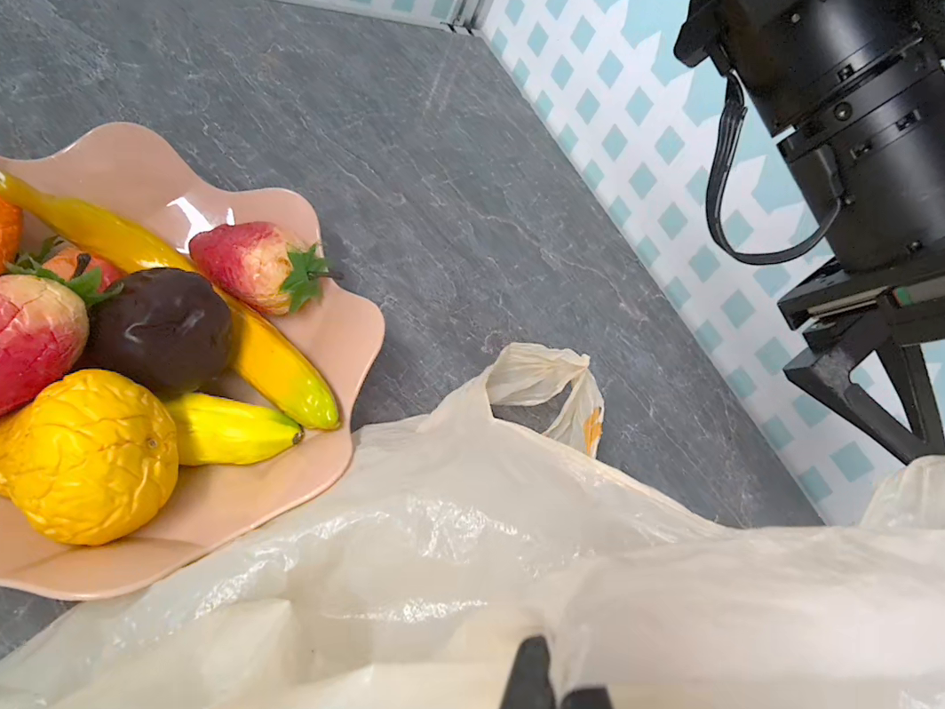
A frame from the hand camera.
Checking: how far is the banana at (x=230, y=434) from my camera right now? A rough figure will do.

307 millimeters

The red strawberry at (x=254, y=259) width? A rough figure will do.

43 millimeters

Say how far the red strawberry at (x=254, y=259) is from the banana at (x=230, y=434). A rough figure will do.

89 millimeters

distance from camera to the red strawberry at (x=254, y=259)? A rough figure will do.

329 millimeters

